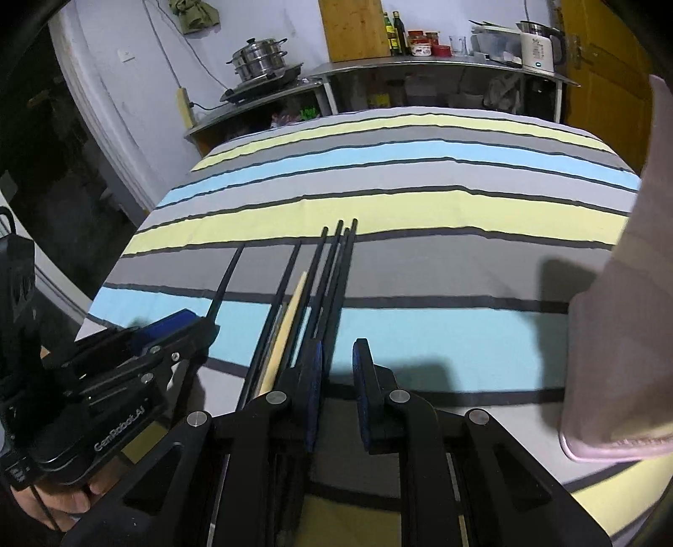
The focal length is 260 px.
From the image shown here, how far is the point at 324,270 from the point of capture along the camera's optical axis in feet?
0.55

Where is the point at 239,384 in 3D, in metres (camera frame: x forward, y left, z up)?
(0.134, 0.055, -0.059)

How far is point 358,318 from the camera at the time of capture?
141mm

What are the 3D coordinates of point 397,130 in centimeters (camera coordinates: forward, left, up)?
(27.8, -7.9, 18.9)

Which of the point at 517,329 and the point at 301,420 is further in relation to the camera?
the point at 517,329

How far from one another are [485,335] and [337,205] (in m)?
0.15

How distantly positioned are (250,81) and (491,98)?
1.16m

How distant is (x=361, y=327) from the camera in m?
0.14

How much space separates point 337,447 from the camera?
102 mm

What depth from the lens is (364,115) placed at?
341 mm

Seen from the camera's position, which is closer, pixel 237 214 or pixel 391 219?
pixel 391 219

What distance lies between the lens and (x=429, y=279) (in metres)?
0.14

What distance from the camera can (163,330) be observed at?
146mm

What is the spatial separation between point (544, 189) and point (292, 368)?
0.24 m

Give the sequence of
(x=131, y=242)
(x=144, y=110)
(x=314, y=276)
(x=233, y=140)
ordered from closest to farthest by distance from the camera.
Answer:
(x=314, y=276) → (x=131, y=242) → (x=233, y=140) → (x=144, y=110)

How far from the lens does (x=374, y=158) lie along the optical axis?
0.791ft

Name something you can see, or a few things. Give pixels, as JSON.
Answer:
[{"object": "pink box", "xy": [623, 328]}]

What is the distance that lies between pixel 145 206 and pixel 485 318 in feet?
4.77
